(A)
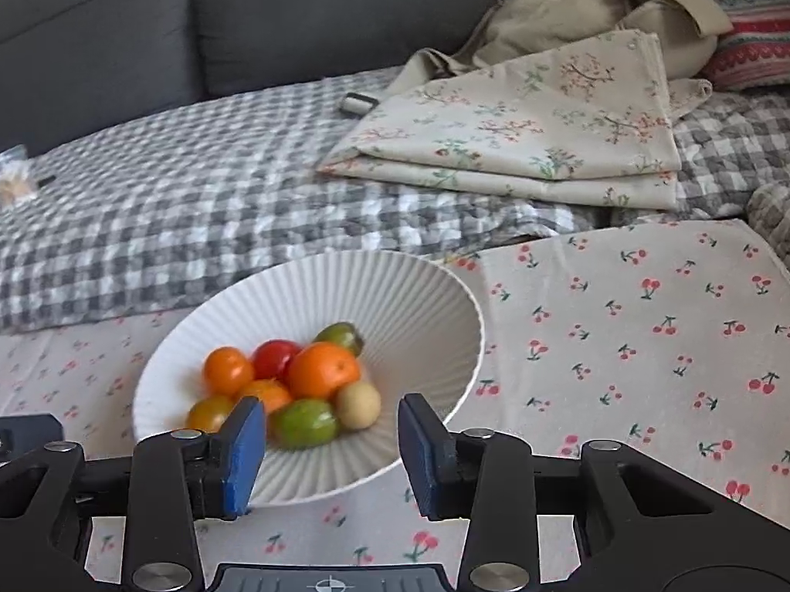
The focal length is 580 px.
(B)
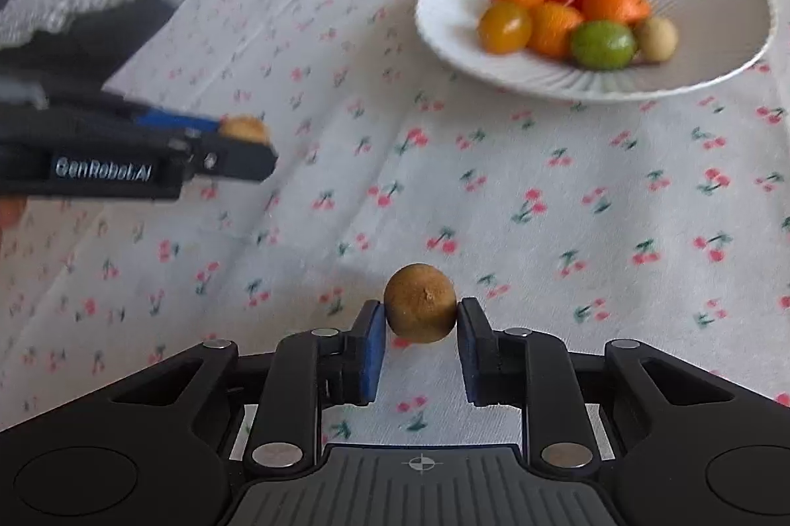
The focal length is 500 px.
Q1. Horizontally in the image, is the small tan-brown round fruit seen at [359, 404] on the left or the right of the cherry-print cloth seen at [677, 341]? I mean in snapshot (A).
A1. left

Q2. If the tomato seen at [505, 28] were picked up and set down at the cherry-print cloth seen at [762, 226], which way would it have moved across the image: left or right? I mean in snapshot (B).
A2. right

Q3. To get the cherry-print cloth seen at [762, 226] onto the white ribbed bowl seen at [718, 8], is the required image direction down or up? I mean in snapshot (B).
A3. up

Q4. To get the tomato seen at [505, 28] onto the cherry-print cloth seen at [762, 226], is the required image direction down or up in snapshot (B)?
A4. down

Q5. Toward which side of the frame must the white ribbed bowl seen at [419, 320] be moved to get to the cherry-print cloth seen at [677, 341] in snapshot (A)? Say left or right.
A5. right

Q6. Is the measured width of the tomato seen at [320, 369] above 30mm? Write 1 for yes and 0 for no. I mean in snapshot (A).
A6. 1

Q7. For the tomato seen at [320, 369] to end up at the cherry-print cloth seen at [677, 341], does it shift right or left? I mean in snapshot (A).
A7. right

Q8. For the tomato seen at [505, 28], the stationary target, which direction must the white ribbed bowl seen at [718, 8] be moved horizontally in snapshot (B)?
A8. left

